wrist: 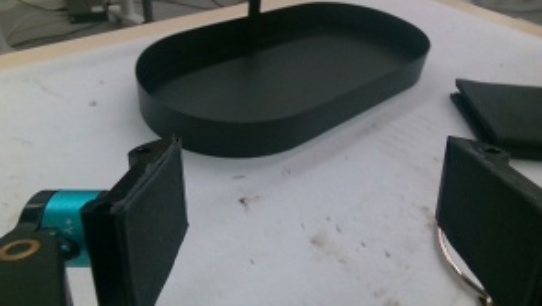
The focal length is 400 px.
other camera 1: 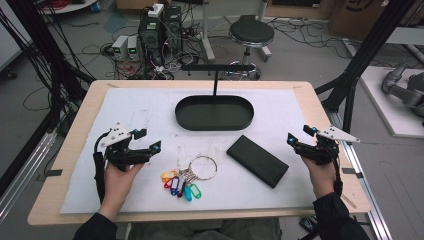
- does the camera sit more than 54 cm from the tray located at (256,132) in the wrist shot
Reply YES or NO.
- NO
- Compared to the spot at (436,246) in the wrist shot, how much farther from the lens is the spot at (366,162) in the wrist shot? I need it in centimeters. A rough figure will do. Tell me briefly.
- It's 5 cm deeper.
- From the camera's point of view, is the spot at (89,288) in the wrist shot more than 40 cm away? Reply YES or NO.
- NO
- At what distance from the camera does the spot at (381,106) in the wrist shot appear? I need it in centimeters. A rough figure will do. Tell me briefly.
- Roughly 34 cm.
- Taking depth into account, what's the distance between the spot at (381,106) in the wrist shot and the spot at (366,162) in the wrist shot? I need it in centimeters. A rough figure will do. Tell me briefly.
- That's roughly 8 cm.
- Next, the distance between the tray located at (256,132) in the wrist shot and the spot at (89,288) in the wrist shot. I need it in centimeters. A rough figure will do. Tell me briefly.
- That's roughly 13 cm.
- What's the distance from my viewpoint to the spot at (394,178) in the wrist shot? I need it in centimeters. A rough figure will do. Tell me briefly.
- Looks like 27 cm.
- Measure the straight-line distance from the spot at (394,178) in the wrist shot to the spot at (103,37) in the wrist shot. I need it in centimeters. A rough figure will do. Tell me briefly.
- It's about 36 cm.
